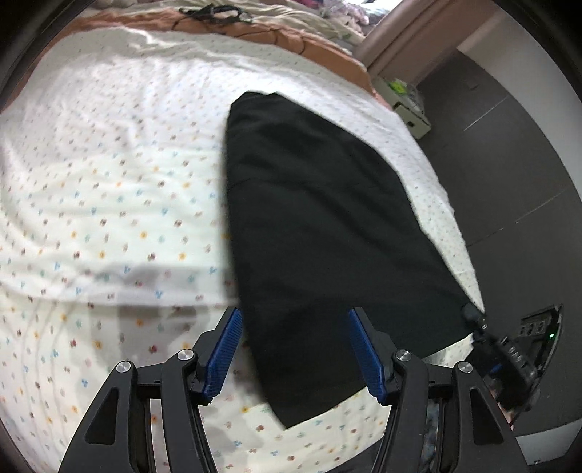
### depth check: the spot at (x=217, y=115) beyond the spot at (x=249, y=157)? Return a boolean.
True

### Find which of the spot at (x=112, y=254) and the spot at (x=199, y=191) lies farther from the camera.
spot at (x=199, y=191)

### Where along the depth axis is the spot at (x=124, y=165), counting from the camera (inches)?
7.6

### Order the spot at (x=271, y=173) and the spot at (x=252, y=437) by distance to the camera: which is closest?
spot at (x=252, y=437)

